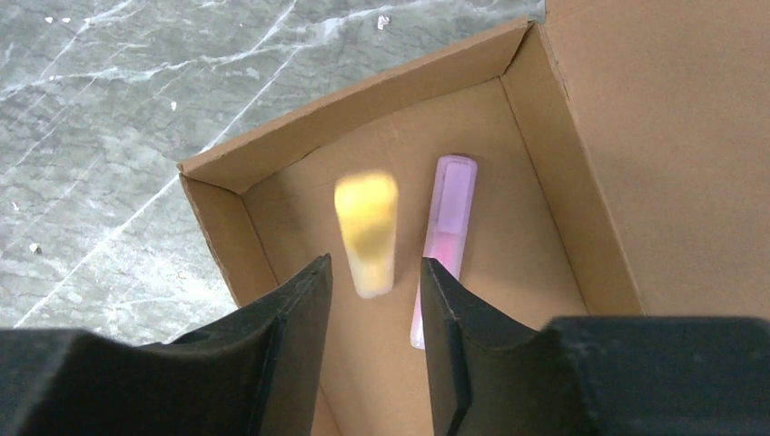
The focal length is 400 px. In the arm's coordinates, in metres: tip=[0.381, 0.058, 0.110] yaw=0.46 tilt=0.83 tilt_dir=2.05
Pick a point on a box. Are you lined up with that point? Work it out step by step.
Box: pixel (602, 108)
Spot straight below the gripper: (388, 239)
Offset right in the picture ≈ 0.103 m
Offset up in the picture ≈ 0.067 m
Picture right, in the arm's axes = (cos(yaw), sin(yaw)) = (cos(0.46), sin(0.46)) = (0.896, 0.444)
Picture up, in the arm's axes = (-sin(yaw), cos(yaw)) = (-0.444, 0.896)
Move = offset right * picture right + offset up * picture up = 0.103 * (0.896, 0.444) + 0.067 * (-0.444, 0.896) = (0.063, 0.106) m
Target = tip + move = (0.381, 0.058) + (0.063, 0.106) = (0.444, 0.164) m
Distance to move = sqrt(0.063^2 + 0.106^2) = 0.123 m
Lined up (within 0.02 m)? 0.123 >= 0.02, so no
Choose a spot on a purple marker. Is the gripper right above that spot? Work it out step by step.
Purple marker: pixel (453, 185)
Spot straight below the gripper: (388, 239)
Offset right in the picture ≈ 0.039 m
Offset up in the picture ≈ 0.033 m
Picture right, in the arm's axes = (cos(yaw), sin(yaw)) = (cos(0.46), sin(0.46)) = (0.896, 0.444)
Picture up, in the arm's axes = (-sin(yaw), cos(yaw)) = (-0.444, 0.896)
Move = offset right * picture right + offset up * picture up = 0.039 * (0.896, 0.444) + 0.033 * (-0.444, 0.896) = (0.020, 0.047) m
Target = tip + move = (0.381, 0.058) + (0.020, 0.047) = (0.401, 0.105) m
Distance to move = sqrt(0.020^2 + 0.047^2) = 0.051 m
Lined up (within 0.02 m)? 0.051 >= 0.02, so no
